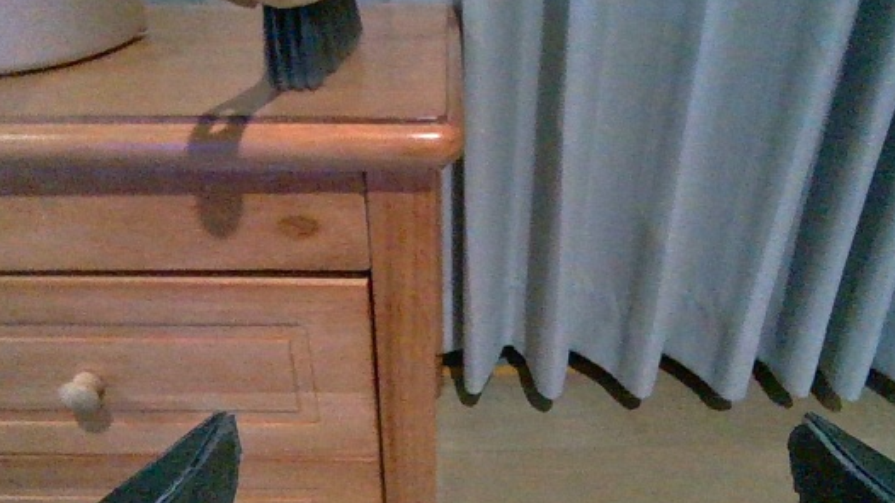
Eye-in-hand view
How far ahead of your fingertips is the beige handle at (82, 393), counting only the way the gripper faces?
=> 26.9 centimetres
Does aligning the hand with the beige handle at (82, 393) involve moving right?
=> no
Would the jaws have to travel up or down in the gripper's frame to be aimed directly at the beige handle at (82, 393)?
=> down
